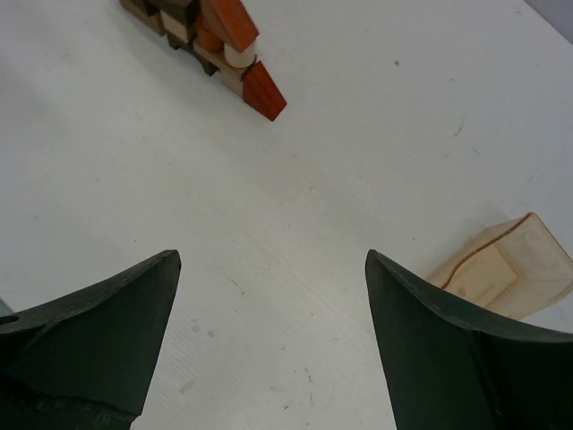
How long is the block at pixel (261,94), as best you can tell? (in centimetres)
5.7 cm

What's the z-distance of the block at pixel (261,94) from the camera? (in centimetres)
37.0 cm

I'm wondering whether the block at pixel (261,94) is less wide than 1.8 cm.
No

